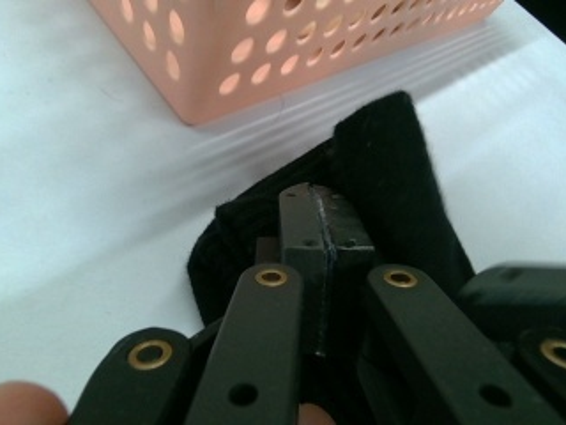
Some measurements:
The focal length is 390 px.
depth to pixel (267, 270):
76 mm
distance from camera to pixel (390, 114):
94 mm
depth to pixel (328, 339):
85 mm
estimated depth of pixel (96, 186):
125 mm
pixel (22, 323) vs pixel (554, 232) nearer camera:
pixel (22, 323)
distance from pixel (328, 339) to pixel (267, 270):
23 mm
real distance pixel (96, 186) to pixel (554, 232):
214 mm
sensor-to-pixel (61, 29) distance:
150 mm
